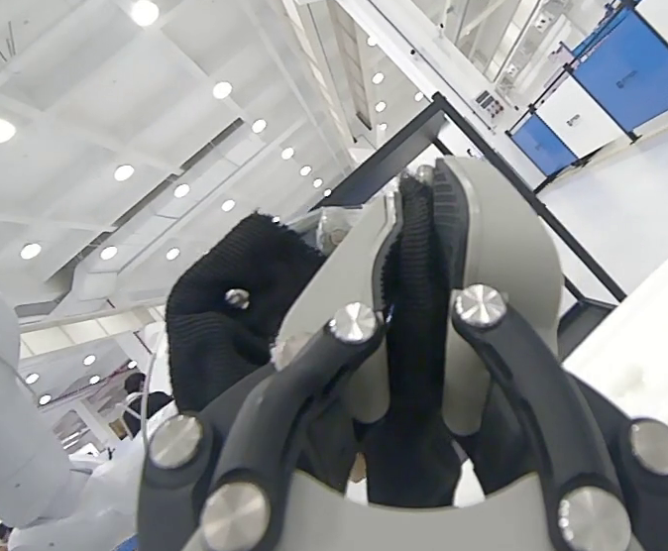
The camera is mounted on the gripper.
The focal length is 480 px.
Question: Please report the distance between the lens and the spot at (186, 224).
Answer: Its depth is about 587.0 cm.

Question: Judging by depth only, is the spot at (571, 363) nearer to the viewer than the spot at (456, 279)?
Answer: No

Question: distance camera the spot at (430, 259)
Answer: About 11.1 cm.

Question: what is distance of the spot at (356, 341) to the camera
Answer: 8.7 cm or so.

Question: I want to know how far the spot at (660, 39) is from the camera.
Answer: That's 303.6 cm.

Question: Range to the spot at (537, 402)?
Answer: Approximately 7.1 cm.

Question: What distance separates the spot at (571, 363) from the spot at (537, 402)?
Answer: About 51.6 cm apart.

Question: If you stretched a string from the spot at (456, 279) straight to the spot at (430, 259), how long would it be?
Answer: 1.2 cm or so.

